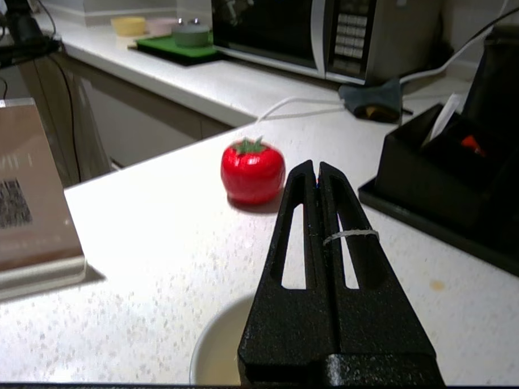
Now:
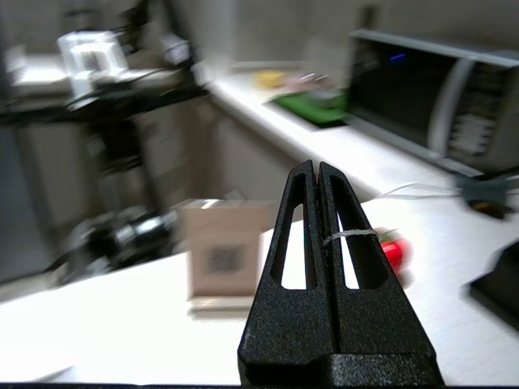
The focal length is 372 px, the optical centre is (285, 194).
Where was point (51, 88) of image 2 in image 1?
out of view
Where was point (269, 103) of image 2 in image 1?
[131, 49]
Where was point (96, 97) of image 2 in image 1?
out of view
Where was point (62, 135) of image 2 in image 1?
out of view
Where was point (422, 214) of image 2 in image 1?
[307, 130]
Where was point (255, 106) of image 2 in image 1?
[114, 52]
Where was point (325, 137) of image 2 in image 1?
[196, 73]
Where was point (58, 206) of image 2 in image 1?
out of view
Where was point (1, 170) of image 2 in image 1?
out of view
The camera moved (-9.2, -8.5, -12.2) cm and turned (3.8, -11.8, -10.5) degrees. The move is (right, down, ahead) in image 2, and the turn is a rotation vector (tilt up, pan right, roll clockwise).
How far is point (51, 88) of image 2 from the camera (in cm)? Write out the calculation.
Match in image 1: out of view, so can't triangulate
Depth ≈ 137.0 cm
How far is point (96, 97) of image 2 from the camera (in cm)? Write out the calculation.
Match in image 1: out of view, so can't triangulate
Depth ≈ 109.6 cm
